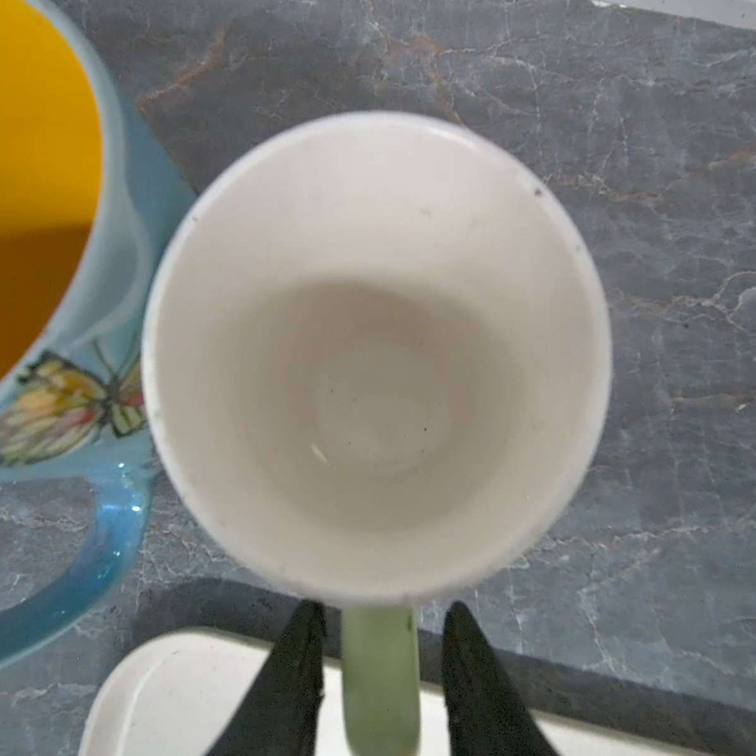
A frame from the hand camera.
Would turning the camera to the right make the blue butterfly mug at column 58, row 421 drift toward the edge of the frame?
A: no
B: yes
B

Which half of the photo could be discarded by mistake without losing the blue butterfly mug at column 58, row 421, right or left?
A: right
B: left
A

